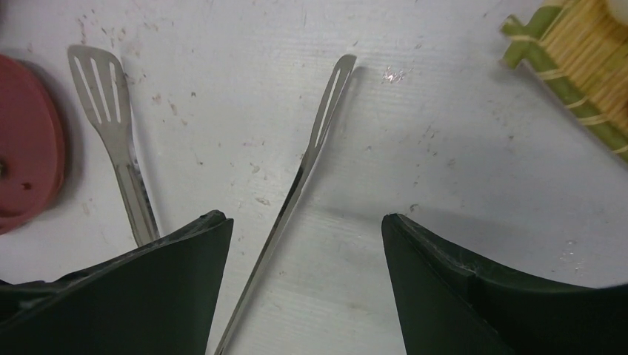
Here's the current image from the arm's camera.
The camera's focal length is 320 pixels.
The point at x=441, y=274 has a depth from the camera of 8.8 cm.
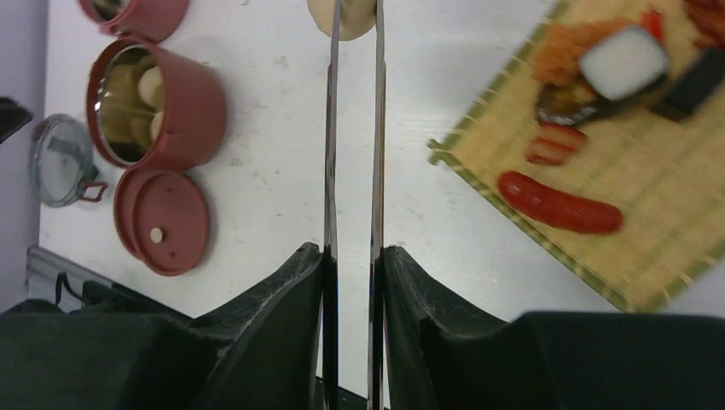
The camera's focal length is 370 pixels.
The point at x=688, y=49 has a depth from the camera of 26.5 cm.
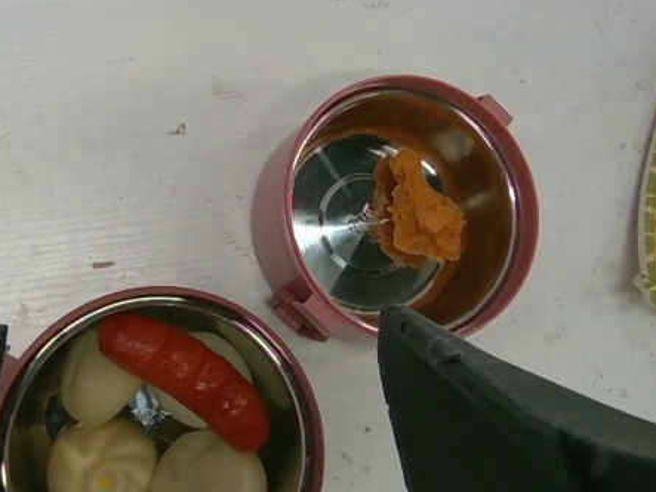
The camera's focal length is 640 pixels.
The point at x=255, y=21 has a depth from the camera of 40.1 cm.
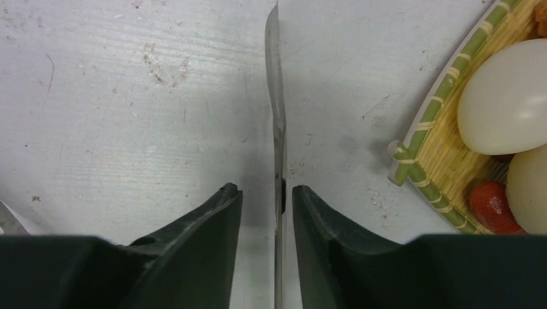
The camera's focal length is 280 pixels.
The point at x=289, y=188 has a depth from the camera of 17.0 cm.
